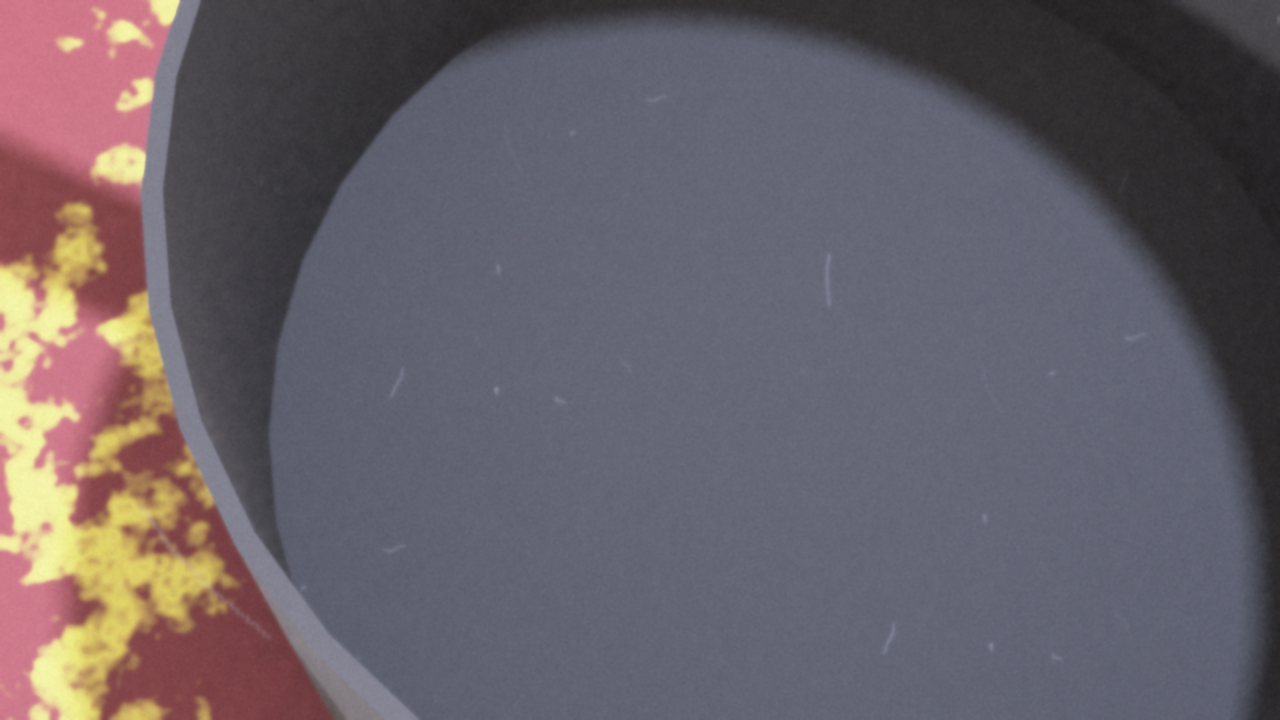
Is pixel <737, 516> in excess of 0.24 m from the lens? Write 1 for yes and 0 for no. Answer: 1
What depth would a depth sensor at the camera report for pixel <504, 449>, in m? Answer: 0.468
How far is pixel <1039, 338> located from pixel <39, 116>, in m? Answer: 0.187
